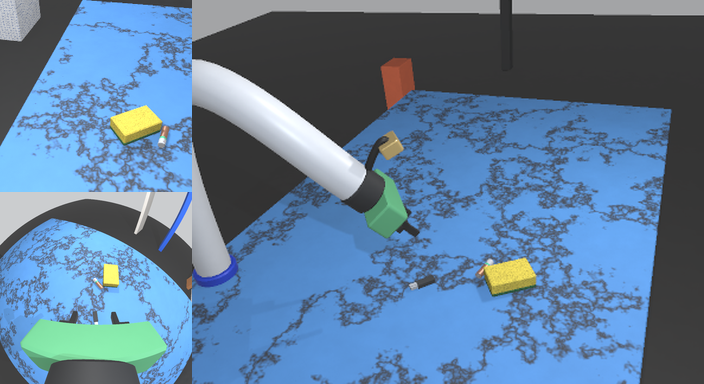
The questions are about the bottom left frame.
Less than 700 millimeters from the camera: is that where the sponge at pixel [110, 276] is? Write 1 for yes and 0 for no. 1
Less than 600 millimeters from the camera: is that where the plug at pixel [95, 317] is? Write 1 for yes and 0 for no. 1
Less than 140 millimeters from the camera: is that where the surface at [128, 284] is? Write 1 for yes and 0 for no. 0
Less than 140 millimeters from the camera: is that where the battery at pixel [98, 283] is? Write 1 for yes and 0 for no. 0
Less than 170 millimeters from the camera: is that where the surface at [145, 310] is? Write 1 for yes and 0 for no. 0
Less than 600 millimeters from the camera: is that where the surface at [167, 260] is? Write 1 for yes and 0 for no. 0
